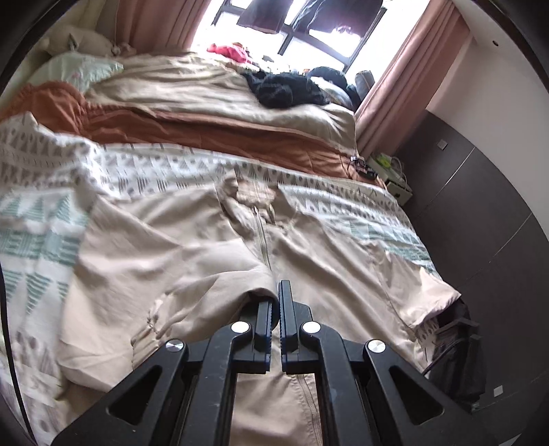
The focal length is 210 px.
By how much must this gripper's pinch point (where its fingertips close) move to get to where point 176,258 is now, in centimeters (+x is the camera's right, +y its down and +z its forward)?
(-14.2, 0.4, 15.8)

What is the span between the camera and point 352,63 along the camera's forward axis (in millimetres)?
1584

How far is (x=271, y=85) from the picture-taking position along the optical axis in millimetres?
793

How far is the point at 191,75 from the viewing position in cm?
68.3

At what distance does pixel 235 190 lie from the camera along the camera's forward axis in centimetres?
41.4

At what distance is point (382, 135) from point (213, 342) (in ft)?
5.34

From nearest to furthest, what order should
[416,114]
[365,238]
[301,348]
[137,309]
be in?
[301,348] < [137,309] < [365,238] < [416,114]

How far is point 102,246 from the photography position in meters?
0.23

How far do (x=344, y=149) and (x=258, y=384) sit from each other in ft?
3.23

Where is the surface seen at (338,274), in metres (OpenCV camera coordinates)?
(0.132, 0.083, 0.399)

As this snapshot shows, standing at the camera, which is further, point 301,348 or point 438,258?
point 438,258

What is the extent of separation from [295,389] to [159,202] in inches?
14.10

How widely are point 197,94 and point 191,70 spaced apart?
244 mm

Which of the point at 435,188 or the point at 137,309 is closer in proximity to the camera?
the point at 137,309

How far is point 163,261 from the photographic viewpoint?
276 mm

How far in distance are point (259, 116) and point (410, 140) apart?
153.7cm

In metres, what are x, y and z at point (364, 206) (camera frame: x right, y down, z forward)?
(0.323, -0.091, 0.691)

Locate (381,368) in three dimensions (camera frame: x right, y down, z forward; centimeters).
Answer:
(3.4, 4.2, 4.9)

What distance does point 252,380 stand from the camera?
0.21 m

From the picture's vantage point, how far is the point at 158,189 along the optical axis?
0.35m

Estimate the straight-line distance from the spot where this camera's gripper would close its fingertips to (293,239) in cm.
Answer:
28.2

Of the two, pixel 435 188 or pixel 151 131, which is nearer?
pixel 151 131

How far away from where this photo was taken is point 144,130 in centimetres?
42.8

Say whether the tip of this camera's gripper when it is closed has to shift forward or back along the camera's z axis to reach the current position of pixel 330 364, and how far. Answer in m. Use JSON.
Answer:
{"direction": "back", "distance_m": 0.077}

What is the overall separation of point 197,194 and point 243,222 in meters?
0.10

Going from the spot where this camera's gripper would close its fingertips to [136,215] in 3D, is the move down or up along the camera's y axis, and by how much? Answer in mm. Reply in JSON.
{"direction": "up", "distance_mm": 63}

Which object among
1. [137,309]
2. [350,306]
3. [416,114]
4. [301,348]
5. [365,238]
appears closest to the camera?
[301,348]
